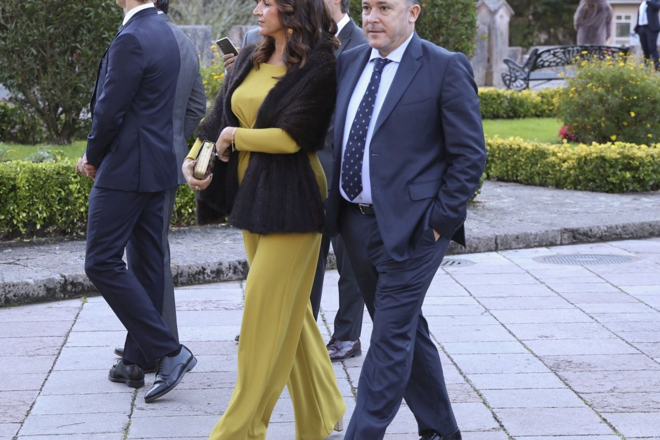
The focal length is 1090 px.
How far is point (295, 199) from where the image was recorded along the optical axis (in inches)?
155

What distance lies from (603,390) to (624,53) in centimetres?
1481

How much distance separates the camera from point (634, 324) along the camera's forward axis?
247 inches

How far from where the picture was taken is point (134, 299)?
484cm

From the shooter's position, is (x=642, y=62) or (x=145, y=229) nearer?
(x=145, y=229)

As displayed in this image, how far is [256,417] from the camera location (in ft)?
13.1

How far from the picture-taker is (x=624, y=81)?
1224cm

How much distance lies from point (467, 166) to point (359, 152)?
0.38m

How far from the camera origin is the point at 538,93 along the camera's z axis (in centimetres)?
1849

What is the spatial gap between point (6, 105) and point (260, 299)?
9036 millimetres

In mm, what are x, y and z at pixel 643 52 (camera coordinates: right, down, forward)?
(5867, -3130, 20277)

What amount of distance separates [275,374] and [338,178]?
768 millimetres

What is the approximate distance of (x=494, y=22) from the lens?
22.8 m

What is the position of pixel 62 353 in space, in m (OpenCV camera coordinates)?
(-1.38, 0.69, 5.68)

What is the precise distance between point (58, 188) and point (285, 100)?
15.2ft

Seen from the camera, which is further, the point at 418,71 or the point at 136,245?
the point at 136,245

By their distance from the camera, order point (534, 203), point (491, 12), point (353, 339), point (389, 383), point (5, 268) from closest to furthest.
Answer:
point (389, 383) → point (353, 339) → point (5, 268) → point (534, 203) → point (491, 12)

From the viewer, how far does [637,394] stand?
4.94 meters

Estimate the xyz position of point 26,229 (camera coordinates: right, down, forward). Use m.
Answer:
(-2.27, 0.07, 8.26)

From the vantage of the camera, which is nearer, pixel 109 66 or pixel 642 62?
pixel 109 66

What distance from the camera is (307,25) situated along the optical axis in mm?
3926

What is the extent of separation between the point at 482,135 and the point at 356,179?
18.3 inches

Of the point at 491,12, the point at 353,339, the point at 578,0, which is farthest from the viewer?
the point at 578,0
